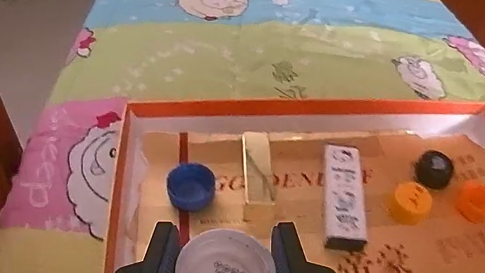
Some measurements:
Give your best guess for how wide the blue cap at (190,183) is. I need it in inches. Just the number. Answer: 1.1
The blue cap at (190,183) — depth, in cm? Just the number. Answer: 23.8
